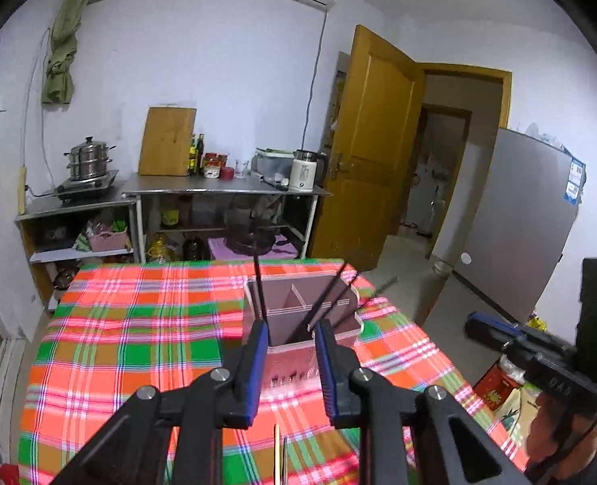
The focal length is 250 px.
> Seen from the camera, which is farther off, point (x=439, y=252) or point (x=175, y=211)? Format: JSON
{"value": "point (x=439, y=252)"}
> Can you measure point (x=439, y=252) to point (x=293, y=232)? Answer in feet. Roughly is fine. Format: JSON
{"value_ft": 7}
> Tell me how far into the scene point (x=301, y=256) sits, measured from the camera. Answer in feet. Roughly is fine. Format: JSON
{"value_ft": 5}
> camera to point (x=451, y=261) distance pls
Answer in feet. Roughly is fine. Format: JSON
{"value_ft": 9}
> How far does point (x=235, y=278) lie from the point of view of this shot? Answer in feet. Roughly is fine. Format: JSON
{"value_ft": 2}
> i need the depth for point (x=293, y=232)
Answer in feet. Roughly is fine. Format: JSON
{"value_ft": 6}
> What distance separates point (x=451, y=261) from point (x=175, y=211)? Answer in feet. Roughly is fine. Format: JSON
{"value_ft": 10}
